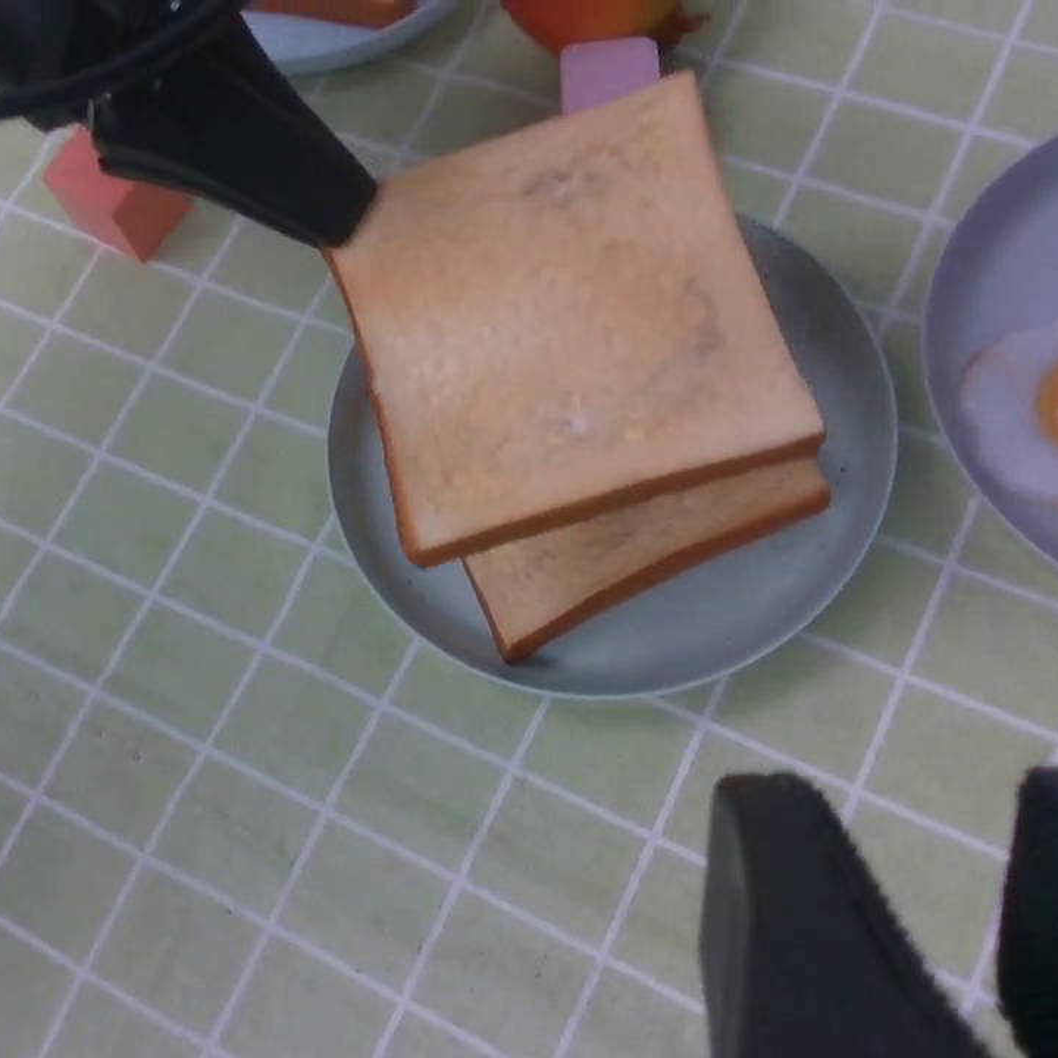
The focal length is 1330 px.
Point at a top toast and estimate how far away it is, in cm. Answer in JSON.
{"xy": [572, 343], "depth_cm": 38.0}
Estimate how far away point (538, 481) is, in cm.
37.3
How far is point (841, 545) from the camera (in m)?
0.42
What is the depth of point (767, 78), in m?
0.50
